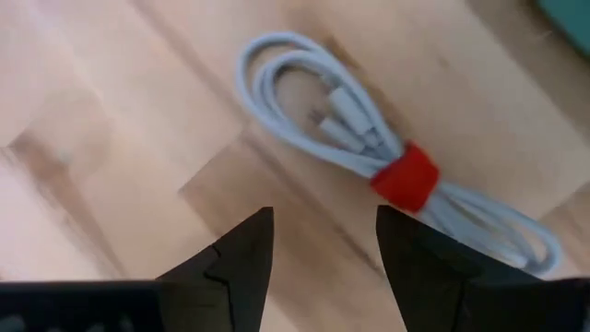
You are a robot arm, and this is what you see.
To be in line with the red strap, the fingertips should slide 26 mm right.
Relative to the camera, the red strap sits at a depth of 105 mm.
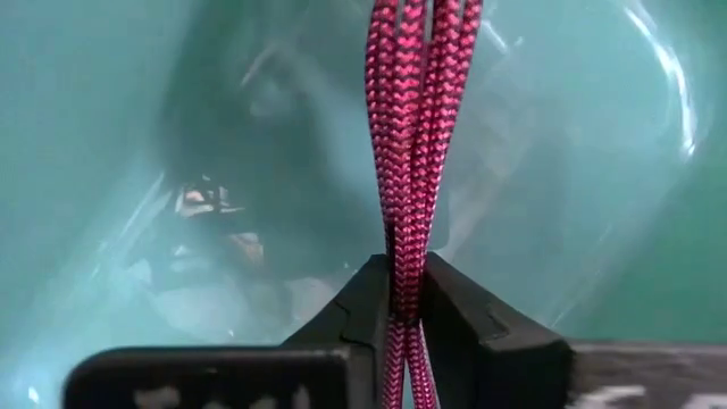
To be in line with the teal bin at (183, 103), the fingertips should slide 63 mm left.
Relative to the camera, the teal bin sits at a depth of 103 mm.
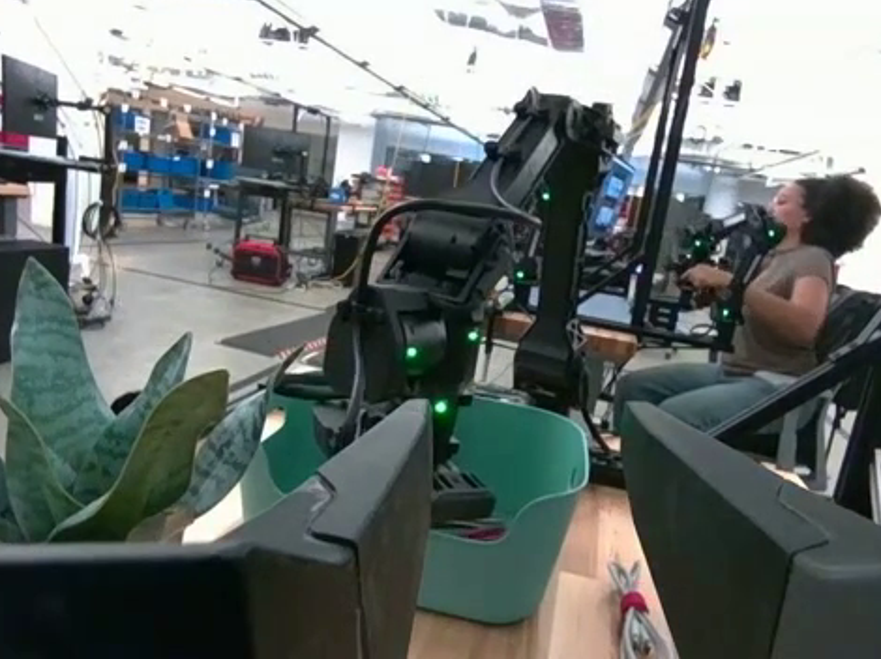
To be in line with the plant, the fingertips should slide 192 mm left.
Relative to the camera, the red strap at (630, 601) sits at a depth of 479 mm.
